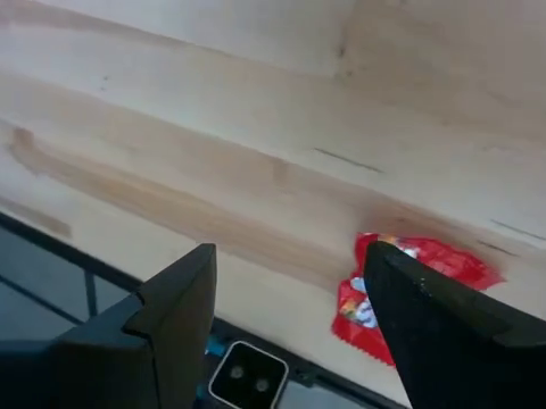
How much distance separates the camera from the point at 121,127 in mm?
232

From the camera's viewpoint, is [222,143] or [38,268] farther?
[38,268]

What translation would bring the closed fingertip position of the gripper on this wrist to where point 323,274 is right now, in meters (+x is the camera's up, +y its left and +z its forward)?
(-0.024, -0.021, 0.113)

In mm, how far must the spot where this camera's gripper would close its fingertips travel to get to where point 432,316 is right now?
43

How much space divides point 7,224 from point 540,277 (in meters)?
0.408

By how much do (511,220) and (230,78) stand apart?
0.149 meters

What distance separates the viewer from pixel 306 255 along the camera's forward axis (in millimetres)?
221

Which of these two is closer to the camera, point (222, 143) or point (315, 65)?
point (315, 65)

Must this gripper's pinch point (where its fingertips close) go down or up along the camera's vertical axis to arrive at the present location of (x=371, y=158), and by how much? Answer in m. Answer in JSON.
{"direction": "up", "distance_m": 0.040}

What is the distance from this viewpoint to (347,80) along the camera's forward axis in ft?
0.549

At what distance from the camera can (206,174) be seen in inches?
8.75

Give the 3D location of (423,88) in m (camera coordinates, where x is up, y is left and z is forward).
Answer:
(0.049, -0.064, 0.157)

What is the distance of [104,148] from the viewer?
0.246m

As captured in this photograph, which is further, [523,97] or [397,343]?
[523,97]

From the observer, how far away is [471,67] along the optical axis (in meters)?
0.147

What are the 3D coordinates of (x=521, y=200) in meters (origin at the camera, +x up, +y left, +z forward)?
(0.002, -0.108, 0.162)

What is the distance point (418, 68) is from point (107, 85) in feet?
0.570

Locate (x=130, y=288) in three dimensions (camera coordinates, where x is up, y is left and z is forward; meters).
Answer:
(-0.069, 0.119, 0.306)

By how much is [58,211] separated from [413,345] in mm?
300

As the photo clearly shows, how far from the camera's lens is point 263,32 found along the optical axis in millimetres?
172

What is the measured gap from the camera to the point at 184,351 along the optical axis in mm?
77

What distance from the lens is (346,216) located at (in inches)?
7.83

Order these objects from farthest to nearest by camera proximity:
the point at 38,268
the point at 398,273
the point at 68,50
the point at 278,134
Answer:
the point at 38,268
the point at 68,50
the point at 278,134
the point at 398,273

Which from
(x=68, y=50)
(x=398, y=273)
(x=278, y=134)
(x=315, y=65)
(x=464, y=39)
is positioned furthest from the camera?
(x=68, y=50)

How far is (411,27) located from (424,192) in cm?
7.3

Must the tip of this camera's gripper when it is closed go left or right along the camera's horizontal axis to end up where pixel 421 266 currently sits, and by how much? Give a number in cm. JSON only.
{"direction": "right", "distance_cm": 2.7}

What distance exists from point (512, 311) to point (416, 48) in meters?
0.120
